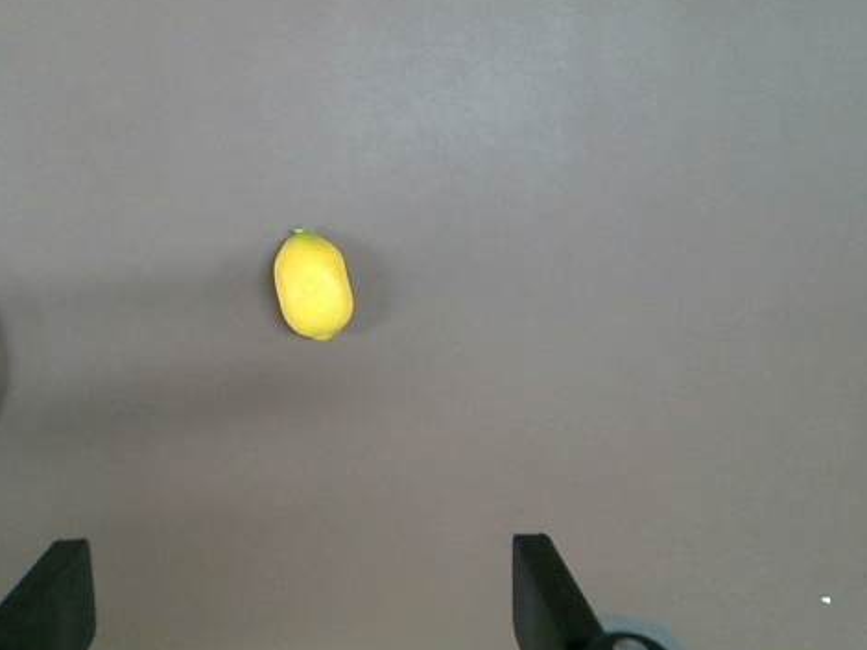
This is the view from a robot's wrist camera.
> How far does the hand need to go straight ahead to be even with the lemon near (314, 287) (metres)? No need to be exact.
0.39
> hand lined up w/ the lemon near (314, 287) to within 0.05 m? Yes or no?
Yes
